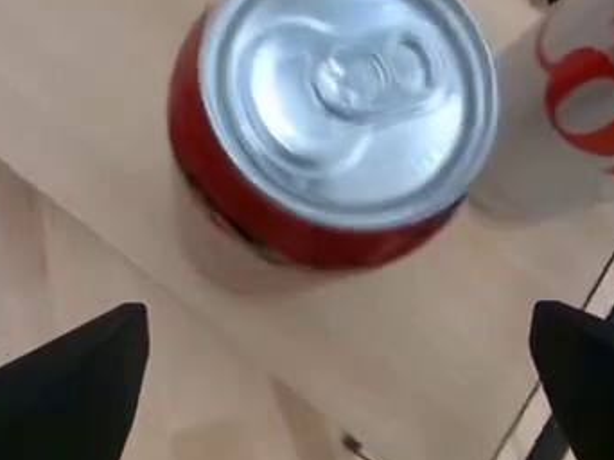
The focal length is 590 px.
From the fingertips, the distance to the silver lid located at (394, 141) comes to 0.041 meters.
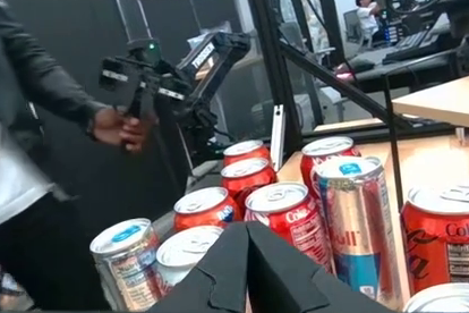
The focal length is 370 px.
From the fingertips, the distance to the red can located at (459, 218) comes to 0.176 meters.
